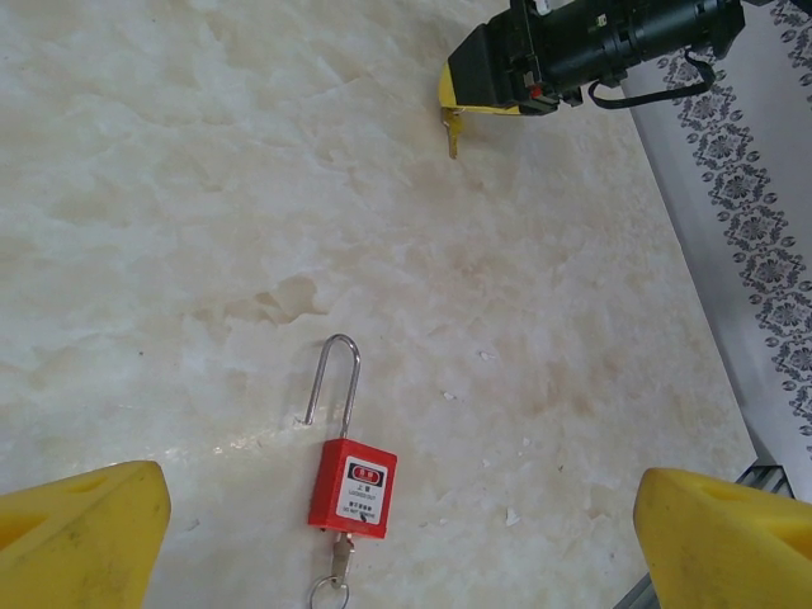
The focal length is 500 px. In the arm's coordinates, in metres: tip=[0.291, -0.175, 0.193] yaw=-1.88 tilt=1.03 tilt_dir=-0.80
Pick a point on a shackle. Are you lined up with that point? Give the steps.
Shackle: pixel (334, 376)
Spot straight below the gripper: (159, 506)
Gap right in the image: about 0.085 m
Gap up in the image: about 0.075 m
Image right, in the arm's axes = (cos(yaw), sin(yaw)) = (cos(-1.88), sin(-1.88)) = (-0.304, -0.953)
Image up, in the arm's axes = (-sin(yaw), cos(yaw)) = (0.953, -0.304)
Move = gap right * image right + gap up * image up = 0.085 * (-0.304, -0.953) + 0.075 * (0.953, -0.304) = (0.046, -0.104) m
New position = tip + move = (0.291, -0.175) + (0.046, -0.104) = (0.337, -0.279) m
Distance to move = sqrt(0.046^2 + (-0.104)^2) = 0.114 m
Lined up (within 0.02 m)? 0.114 >= 0.02, so no
